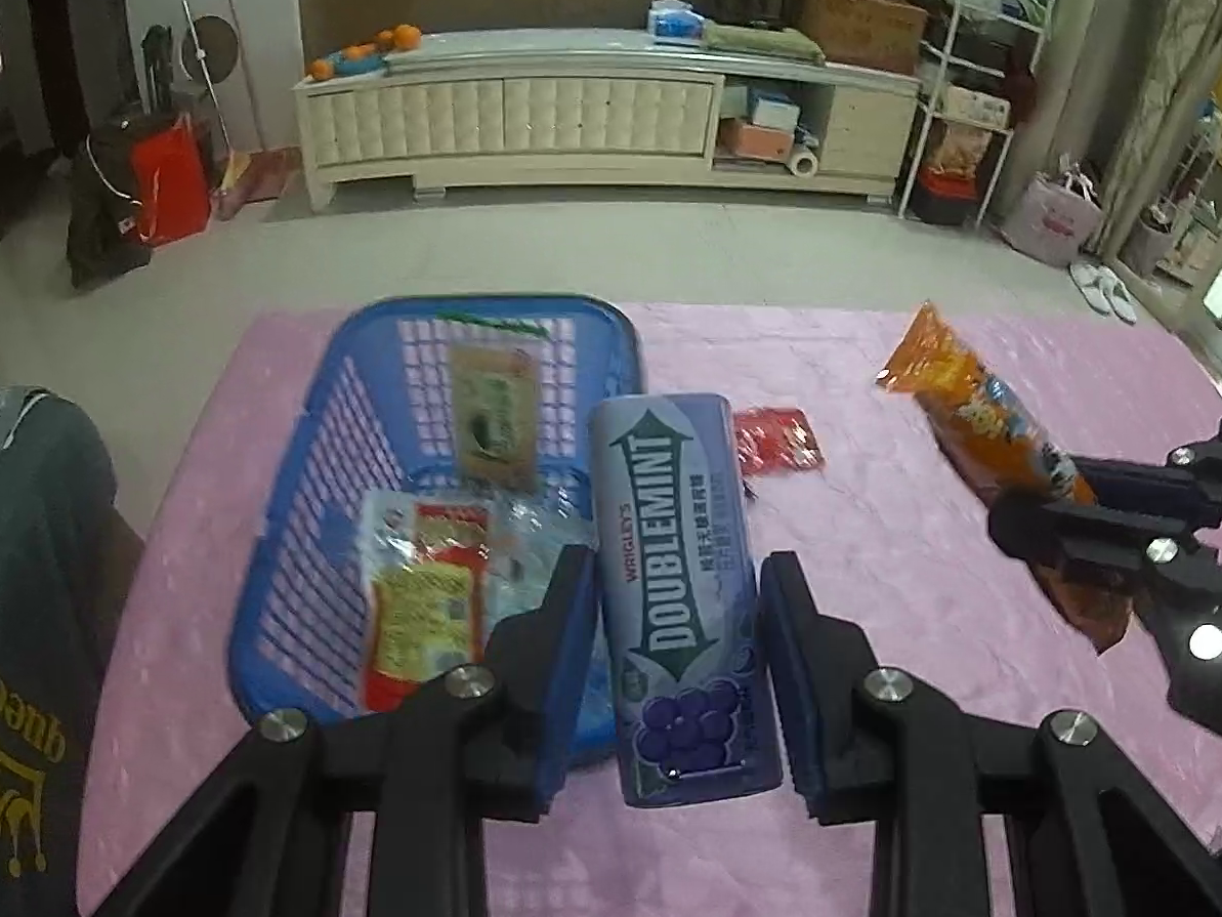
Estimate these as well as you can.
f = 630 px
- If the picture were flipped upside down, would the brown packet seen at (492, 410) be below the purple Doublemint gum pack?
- yes
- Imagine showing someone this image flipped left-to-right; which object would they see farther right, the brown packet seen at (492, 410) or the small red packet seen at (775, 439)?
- the brown packet
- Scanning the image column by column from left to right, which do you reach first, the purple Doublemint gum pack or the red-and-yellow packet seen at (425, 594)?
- the red-and-yellow packet
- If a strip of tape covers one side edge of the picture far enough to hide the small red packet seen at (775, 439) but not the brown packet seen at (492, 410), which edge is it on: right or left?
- right
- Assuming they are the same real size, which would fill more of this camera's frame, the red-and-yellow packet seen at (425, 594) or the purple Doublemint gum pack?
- the purple Doublemint gum pack
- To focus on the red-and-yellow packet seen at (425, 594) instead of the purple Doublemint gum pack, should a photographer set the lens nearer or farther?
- farther
